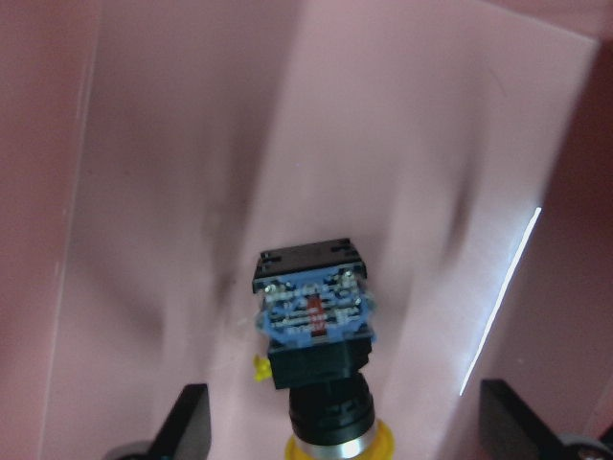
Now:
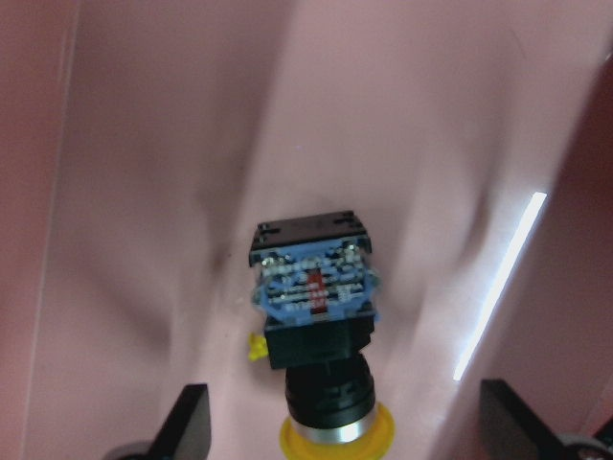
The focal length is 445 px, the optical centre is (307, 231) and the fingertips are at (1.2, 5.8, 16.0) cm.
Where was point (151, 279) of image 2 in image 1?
[161, 305]
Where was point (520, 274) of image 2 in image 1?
[514, 291]
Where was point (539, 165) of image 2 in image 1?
[524, 191]
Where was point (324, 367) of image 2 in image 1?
[325, 387]
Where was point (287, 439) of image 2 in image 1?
[292, 457]
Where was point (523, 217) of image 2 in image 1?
[513, 240]
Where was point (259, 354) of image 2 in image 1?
[263, 375]
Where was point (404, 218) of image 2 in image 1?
[395, 242]
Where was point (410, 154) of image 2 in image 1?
[399, 184]
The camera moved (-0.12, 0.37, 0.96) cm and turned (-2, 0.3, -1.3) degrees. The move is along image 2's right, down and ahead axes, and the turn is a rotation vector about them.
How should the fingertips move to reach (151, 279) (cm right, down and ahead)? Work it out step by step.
In image 1: (161, 305)
Lens distortion: small
With the camera's turn undone = (161, 305) rotated by (2, -0.3, 1.3) degrees = (158, 286)
Parallax in x = 158 - 151 = 7 px, too small to triangulate
Estimated depth: about 15.1 cm
Right of the camera = (x - centre x) * depth / focal length = (151 - 307) * 15.1 / 445 = -5.3 cm
Down from the camera = (y - centre y) * depth / focal length = (279 - 231) * 15.1 / 445 = 1.6 cm
From the fingertips = (right, down, depth) - fingertips = (-5.3, 1.6, 15.1) - (1.2, 5.8, 16.0) = (-6.5, -4.2, -0.9) cm
Between the fingers? no
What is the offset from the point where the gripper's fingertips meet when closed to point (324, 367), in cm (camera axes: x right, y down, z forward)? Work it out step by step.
In image 1: (325, 387)
Lens distortion: small
With the camera's turn undone = (325, 387) rotated by (2, -0.3, 1.3) degrees = (319, 370)
Parallax in x = 319 - 324 = -5 px, too small to triangulate
Estimated depth: about 13.1 cm
Right of the camera = (x - centre x) * depth / focal length = (324 - 307) * 13.1 / 445 = 0.5 cm
Down from the camera = (y - centre y) * depth / focal length = (367 - 231) * 13.1 / 445 = 4.0 cm
From the fingertips = (right, down, depth) - fingertips = (0.5, 4.0, 13.1) - (1.2, 5.8, 16.0) = (-0.7, -1.8, -2.9) cm
Between the fingers? no
